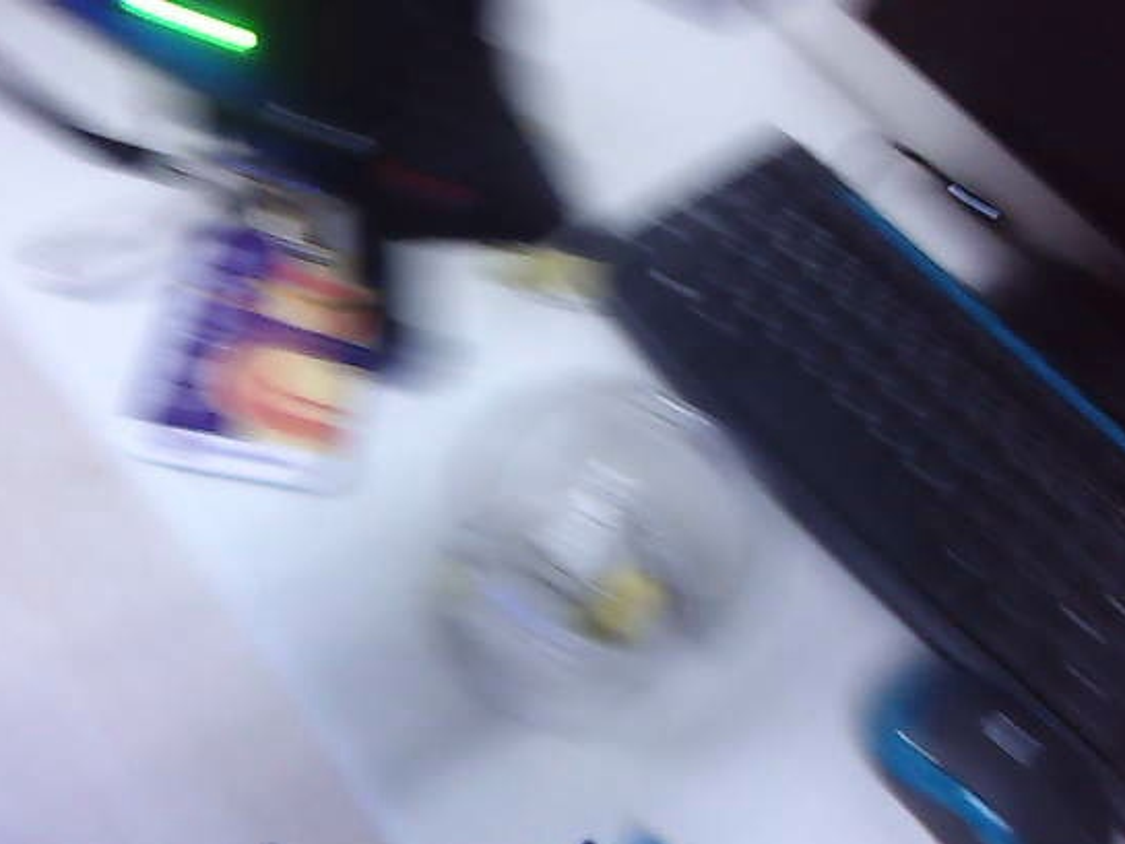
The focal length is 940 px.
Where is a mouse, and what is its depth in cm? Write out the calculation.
Position in the image: (987, 774)
Edges: (938, 841), (1062, 732)
Apparent size = sqrt((1062 - 938)**2 + (841 - 732)**2) = 165 px
Actual size ~ 5.4 cm
Distance from the camera = focal length * actual size / apparent size = 940 * 5.4 / 165 = 30.8 cm
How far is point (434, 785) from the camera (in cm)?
28.9
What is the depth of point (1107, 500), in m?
0.381
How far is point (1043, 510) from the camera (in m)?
0.374
